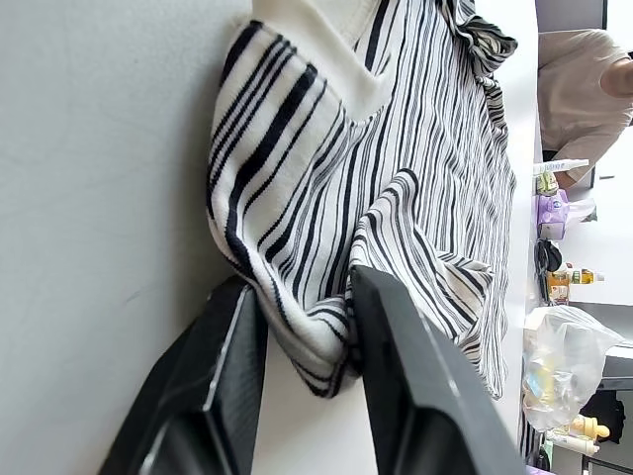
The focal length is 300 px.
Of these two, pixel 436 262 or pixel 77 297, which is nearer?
pixel 77 297

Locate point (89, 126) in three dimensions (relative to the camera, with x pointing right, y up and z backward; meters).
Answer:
(-0.047, 0.027, -0.063)

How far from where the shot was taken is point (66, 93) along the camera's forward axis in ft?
0.198

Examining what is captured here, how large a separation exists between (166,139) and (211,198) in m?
0.018

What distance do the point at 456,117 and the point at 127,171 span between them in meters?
0.233

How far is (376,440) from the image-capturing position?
6.7 centimetres

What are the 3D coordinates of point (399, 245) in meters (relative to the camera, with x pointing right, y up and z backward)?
(0.038, 0.004, -0.136)

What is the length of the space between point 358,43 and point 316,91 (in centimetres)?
6.4

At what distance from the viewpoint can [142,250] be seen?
0.233 ft

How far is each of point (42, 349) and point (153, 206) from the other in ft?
0.121

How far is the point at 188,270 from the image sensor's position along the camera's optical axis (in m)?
0.076

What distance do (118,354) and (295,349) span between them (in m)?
0.041

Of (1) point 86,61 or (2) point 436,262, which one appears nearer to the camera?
(1) point 86,61

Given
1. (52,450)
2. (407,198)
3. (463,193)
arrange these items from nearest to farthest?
(52,450), (407,198), (463,193)

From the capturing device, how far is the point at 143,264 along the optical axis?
7.1 centimetres

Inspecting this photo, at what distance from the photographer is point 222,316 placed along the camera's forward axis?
6.6 cm

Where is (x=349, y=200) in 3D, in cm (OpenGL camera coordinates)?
(1.4, 2.1, -11.6)

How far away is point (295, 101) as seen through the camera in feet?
0.245

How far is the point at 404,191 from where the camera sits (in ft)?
0.481

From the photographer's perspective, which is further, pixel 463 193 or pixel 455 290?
pixel 463 193

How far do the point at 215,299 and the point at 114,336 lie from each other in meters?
0.024

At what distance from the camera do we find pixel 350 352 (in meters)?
0.079

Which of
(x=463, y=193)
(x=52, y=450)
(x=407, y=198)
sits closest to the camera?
(x=52, y=450)
